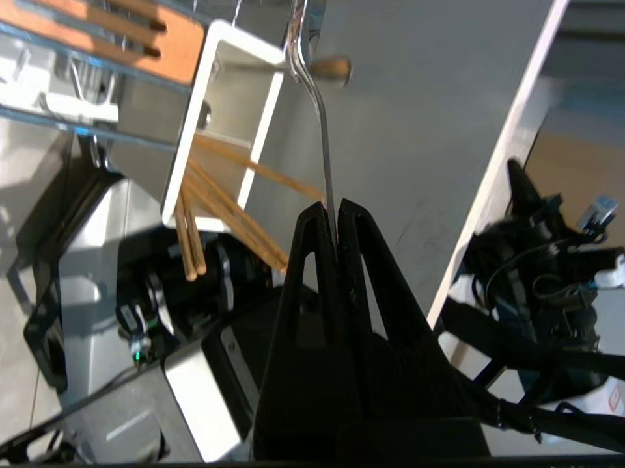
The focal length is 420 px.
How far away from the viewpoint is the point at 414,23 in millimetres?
277

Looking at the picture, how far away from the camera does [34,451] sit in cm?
43.5

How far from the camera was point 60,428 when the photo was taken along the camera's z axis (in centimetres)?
44.4

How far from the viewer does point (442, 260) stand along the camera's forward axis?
26.6 centimetres

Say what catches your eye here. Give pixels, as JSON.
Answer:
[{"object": "thin spoon handle", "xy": [323, 130]}, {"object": "chopsticks", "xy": [223, 214]}]

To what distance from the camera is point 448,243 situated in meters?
0.263
